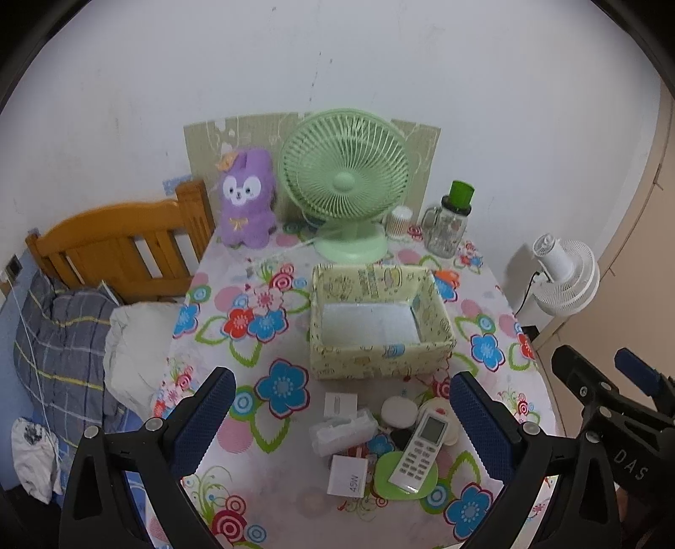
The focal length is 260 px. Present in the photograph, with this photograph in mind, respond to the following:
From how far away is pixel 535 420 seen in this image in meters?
0.330

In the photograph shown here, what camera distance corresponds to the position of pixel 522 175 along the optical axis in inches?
22.29

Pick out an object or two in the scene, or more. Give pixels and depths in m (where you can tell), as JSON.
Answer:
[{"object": "green lid", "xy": [460, 194], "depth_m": 0.479}, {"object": "green oval dish", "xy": [388, 469], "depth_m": 0.290}, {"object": "round white case", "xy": [399, 412], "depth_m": 0.340}, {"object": "clear plastic box", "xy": [341, 430]}, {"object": "white charger block", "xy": [347, 475], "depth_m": 0.270}, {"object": "flowered table", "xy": [270, 485], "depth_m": 0.270}]

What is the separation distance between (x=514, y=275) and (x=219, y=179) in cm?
109.2

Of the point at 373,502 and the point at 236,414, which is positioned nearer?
the point at 373,502

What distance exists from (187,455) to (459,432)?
39.0cm

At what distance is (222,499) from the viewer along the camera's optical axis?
243mm

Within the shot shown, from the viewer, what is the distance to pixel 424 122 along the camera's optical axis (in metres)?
0.477

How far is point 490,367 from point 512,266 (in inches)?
25.65

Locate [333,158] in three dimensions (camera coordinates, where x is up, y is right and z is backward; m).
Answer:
(0.200, -0.010, -0.340)

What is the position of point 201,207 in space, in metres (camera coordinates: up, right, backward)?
(0.216, -0.344, -0.547)

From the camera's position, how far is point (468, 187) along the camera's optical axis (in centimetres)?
48.3

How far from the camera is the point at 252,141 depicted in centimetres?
48.4

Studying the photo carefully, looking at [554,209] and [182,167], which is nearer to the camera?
[182,167]

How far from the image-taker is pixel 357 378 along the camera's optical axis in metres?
0.388

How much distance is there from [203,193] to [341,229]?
35.7 centimetres

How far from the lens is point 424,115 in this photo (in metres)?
0.462

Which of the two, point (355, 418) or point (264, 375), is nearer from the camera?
point (355, 418)
